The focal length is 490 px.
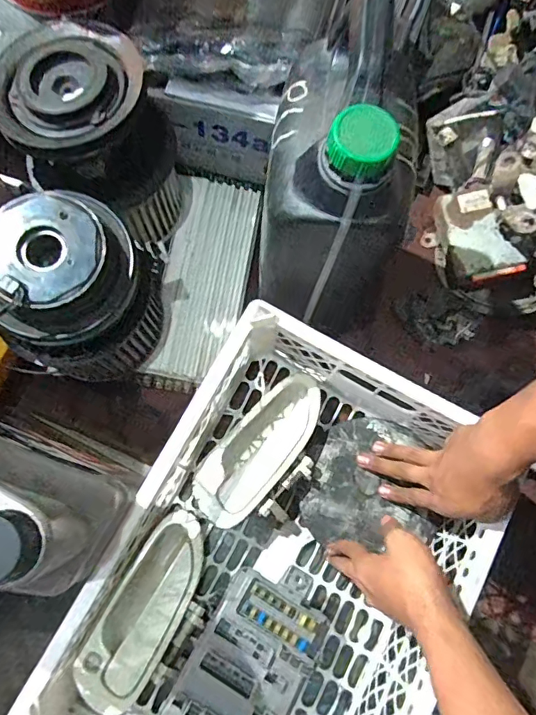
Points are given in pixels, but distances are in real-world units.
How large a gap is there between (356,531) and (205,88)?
0.516 meters

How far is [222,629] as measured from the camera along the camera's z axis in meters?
0.477

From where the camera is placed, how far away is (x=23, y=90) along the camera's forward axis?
1.406ft

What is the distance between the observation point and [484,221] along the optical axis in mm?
614

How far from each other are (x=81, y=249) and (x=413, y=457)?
15.42 inches

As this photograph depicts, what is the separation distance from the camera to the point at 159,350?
1.855 ft

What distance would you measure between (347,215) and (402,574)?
0.295m

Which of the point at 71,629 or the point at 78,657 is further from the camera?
the point at 78,657

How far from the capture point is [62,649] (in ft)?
1.338

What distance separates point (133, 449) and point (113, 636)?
201mm

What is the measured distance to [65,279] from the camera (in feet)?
1.287

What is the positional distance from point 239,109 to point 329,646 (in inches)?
23.52

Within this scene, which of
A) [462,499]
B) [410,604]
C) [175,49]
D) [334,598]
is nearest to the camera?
[410,604]

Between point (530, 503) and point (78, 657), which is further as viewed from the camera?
point (530, 503)

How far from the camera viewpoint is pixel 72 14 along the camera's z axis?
460 mm

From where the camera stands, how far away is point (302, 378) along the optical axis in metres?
0.576

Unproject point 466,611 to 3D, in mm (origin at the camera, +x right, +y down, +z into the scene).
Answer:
(181, 231, 441)

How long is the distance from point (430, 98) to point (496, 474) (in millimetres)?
525

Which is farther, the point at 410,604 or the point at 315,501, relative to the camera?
the point at 315,501

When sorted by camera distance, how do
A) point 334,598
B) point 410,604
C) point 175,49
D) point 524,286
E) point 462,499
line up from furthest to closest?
point 524,286, point 334,598, point 175,49, point 462,499, point 410,604

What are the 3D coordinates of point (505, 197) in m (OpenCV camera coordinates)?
(0.284, -0.190, 0.600)

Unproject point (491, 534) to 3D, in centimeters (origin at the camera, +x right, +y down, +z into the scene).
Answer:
(21.1, 16.7, 46.0)

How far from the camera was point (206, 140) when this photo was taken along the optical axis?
58.4 cm
